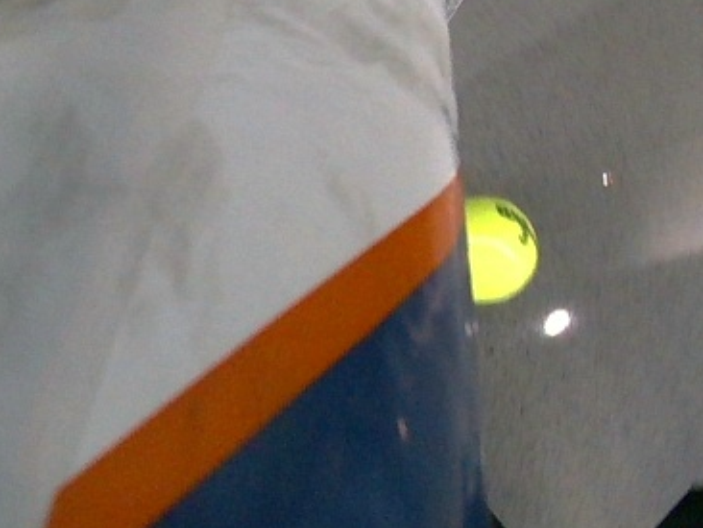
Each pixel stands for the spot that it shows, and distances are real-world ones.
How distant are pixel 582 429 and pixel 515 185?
18.1 cm

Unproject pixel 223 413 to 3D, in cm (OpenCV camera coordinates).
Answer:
(-1.7, 2.0, 9.9)

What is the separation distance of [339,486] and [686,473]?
615 mm

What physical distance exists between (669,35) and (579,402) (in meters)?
0.420

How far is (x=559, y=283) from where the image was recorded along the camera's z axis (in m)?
0.586

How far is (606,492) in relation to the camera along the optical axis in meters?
0.563

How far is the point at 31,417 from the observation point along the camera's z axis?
0.116 m

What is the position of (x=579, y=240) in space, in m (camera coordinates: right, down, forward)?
(0.173, -0.018, 0.613)

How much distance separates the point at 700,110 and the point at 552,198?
0.280m

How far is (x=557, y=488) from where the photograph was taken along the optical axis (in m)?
0.534

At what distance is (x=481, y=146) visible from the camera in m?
0.571

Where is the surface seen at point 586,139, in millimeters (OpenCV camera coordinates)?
(192, -103, 658)

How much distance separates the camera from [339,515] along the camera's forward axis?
0.075m

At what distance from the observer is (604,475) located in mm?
567

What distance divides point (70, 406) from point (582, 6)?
0.686m

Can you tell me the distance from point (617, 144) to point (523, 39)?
0.127 m

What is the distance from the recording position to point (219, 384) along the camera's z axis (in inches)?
4.07

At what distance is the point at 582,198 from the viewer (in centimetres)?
63.2
